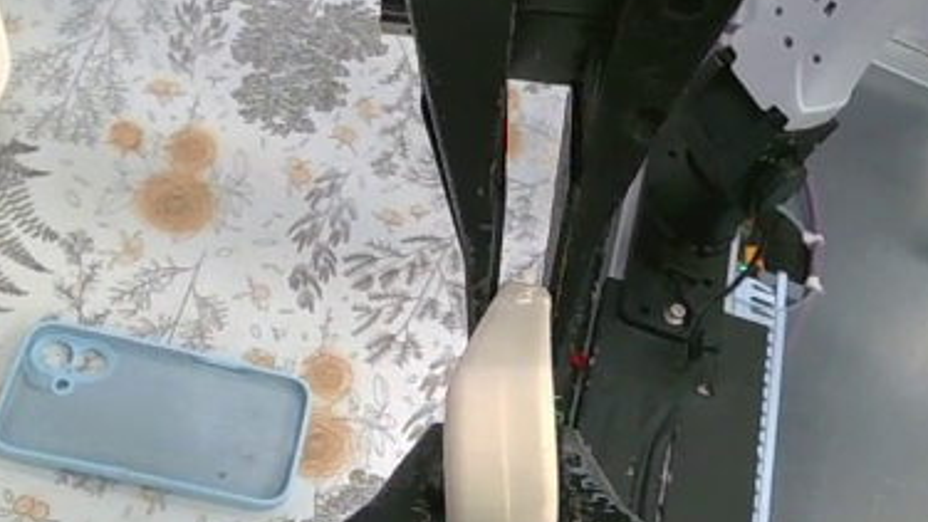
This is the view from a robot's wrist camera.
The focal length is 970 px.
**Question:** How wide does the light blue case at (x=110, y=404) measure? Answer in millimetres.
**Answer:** 76 mm wide.

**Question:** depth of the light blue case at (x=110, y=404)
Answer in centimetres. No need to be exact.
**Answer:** Close to 50 cm.

